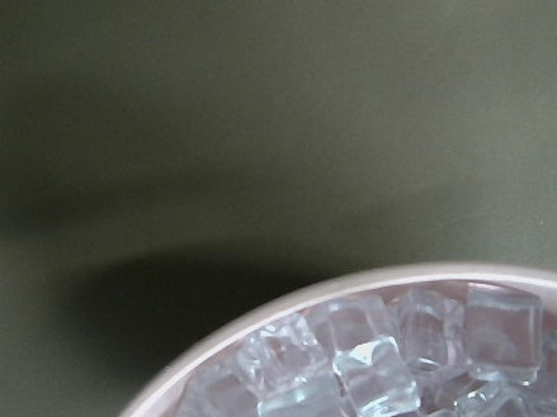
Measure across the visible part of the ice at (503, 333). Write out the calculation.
Real size ≈ 2.2 cm
Edge pixels: (465, 333), (541, 333)
Size in pixels = 541 - 465 = 76 px
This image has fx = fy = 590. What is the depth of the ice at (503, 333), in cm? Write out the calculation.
Depth = focal length * real size / size in pixels = 590 * 2.2 / 76 = 17.1 cm
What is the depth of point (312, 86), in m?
0.217
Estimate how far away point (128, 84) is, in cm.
21.8
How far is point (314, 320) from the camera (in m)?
0.174
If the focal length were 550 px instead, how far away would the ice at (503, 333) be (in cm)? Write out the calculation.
Depth = focal length * real size / size in pixels = 550 * 2.2 / 76 = 15.9 cm
